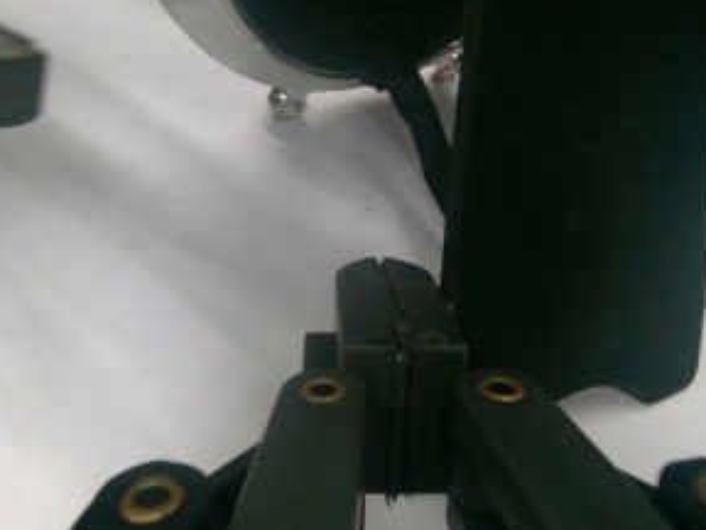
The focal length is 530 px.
Depth to the black back stand at 582,182, please. [meters] No need to be exact. Answer: 0.09 meters.
In this photo, does the point at 256,344 lie less than 0.2 meters from the point the shot was taken from? (yes/no) Answer: Yes.
How far apart, point to point, are the black back stand at 582,182 and the point at 376,487? [meters] No need to be exact. Answer: 0.06 meters.
i need the depth for the point at 239,273
[meters] No need to be exact. Answer: 0.14 meters.
